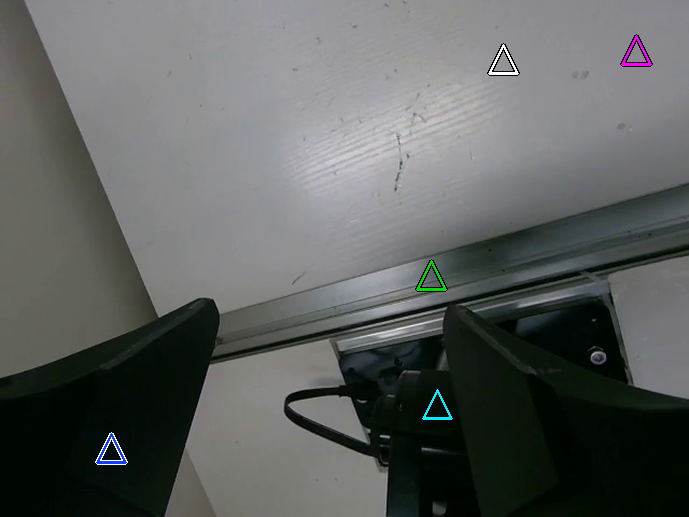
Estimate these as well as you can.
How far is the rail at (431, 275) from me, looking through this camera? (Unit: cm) 31.7 cm.
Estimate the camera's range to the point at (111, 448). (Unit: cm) 8.5 cm.
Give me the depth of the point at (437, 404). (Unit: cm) 19.8 cm.
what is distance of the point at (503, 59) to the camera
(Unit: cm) 26.7 cm.
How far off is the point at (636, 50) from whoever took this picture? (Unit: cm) 24.6 cm.
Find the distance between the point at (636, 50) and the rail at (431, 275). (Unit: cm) 18.6 cm.
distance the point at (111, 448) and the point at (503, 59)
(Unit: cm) 28.8 cm.
